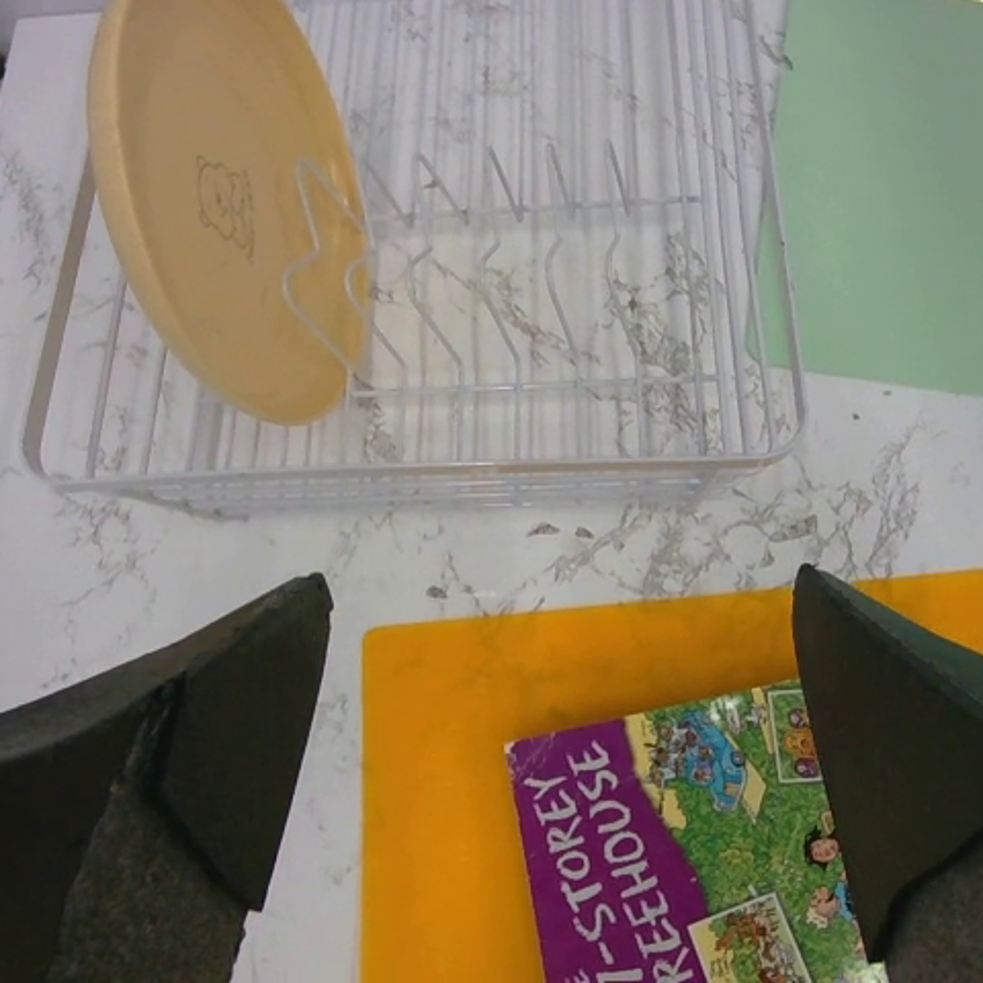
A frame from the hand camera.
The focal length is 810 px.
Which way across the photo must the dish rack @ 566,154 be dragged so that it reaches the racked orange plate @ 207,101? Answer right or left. Left
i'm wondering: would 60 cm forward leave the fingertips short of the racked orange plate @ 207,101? Nope
